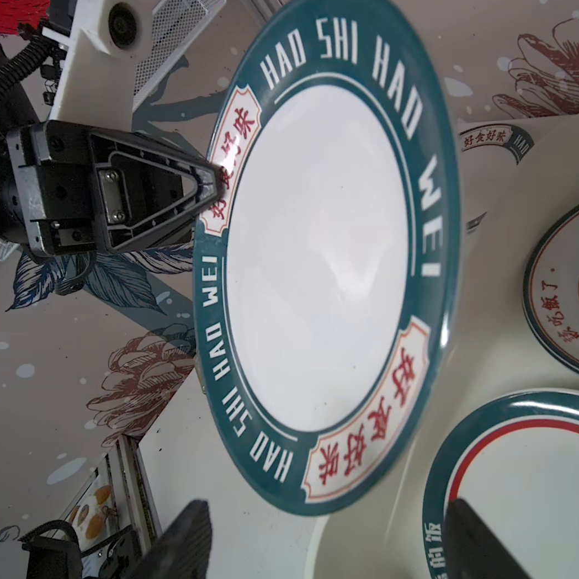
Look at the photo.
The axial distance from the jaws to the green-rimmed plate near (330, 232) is 0.076 m.
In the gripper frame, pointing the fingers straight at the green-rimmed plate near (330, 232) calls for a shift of 0.001 m right and 0.048 m up.
